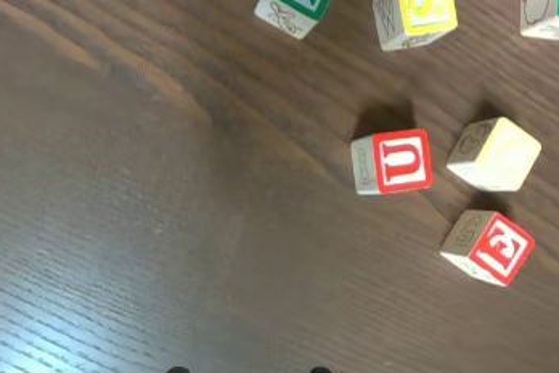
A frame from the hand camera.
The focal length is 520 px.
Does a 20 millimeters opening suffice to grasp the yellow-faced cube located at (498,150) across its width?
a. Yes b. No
b
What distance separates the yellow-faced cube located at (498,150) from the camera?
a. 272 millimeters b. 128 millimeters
a
